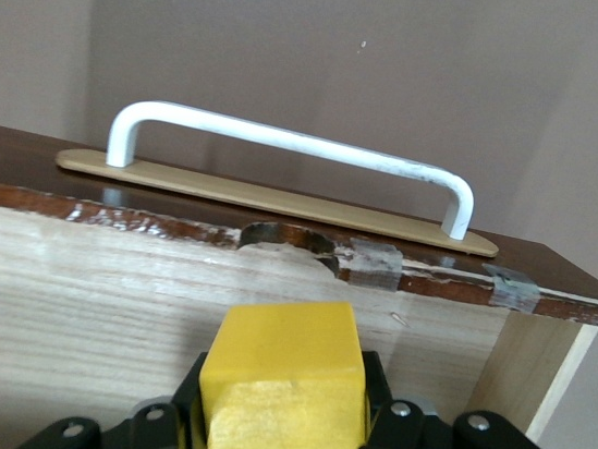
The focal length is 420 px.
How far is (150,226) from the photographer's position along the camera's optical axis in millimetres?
148

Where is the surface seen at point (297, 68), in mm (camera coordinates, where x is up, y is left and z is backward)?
(115, 1, -308)

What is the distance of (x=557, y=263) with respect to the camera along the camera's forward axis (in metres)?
0.21

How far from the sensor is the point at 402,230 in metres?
0.18

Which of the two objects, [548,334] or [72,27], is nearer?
[548,334]

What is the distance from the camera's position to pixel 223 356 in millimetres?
134

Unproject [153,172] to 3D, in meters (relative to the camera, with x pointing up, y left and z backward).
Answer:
(0.022, 0.062, -0.180)

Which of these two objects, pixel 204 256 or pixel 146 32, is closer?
pixel 204 256

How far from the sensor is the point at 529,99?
0.33m

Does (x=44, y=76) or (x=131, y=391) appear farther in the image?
(x=44, y=76)

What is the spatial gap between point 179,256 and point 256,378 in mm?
116

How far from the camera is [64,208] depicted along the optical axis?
0.471ft

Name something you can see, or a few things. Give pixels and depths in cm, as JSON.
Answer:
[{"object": "yellow block", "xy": [282, 390], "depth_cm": 12.5}, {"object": "handle", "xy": [293, 146], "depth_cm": 17.9}]

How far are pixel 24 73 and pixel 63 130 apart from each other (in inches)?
1.75

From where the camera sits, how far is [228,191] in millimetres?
178

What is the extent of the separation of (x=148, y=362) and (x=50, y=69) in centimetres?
21.6

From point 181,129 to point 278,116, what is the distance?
0.07 metres

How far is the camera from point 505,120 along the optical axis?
0.33 meters
